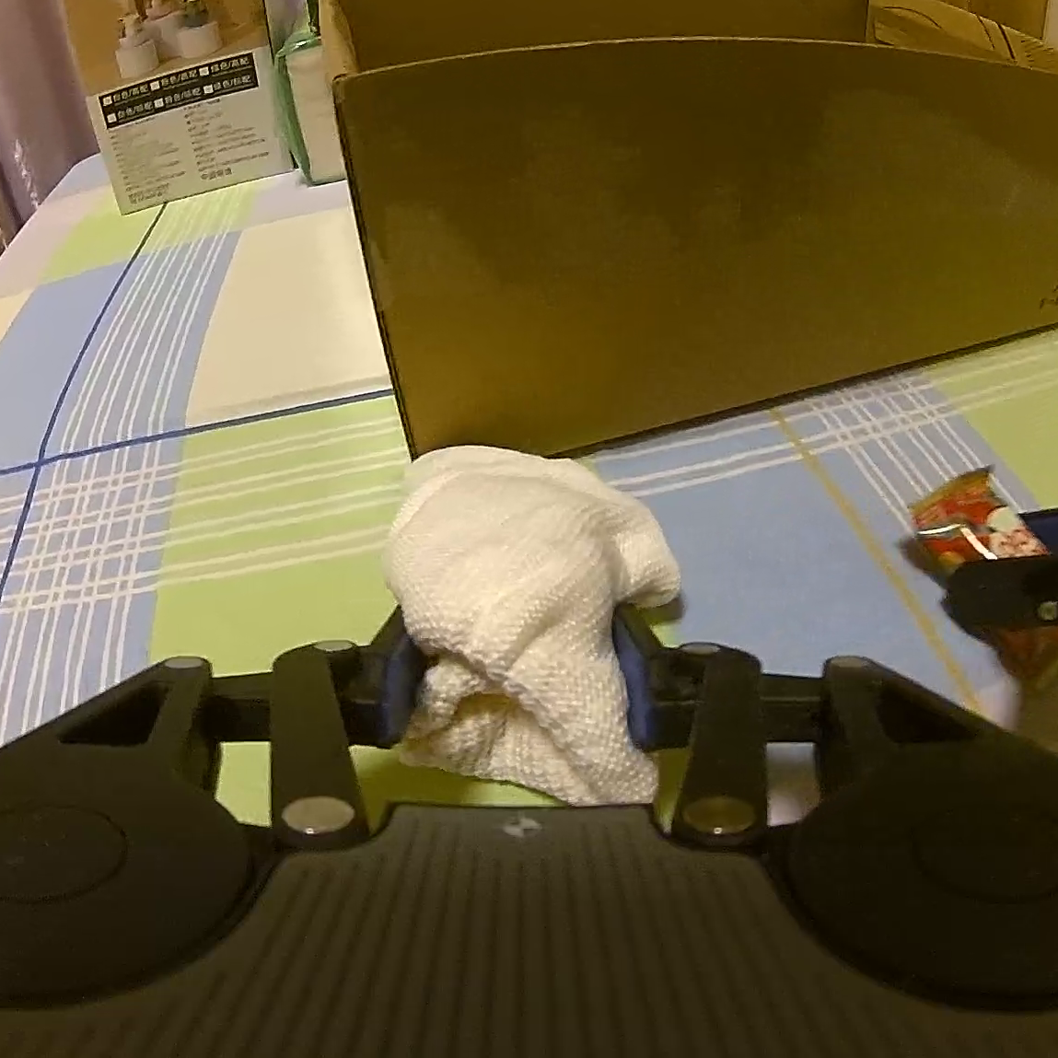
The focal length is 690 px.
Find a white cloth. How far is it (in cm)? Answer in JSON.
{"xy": [510, 555], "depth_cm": 12.8}
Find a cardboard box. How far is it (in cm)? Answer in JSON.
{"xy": [178, 23], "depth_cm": 32.4}
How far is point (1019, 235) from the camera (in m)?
0.209
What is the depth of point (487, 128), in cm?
13.8
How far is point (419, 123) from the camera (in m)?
0.134
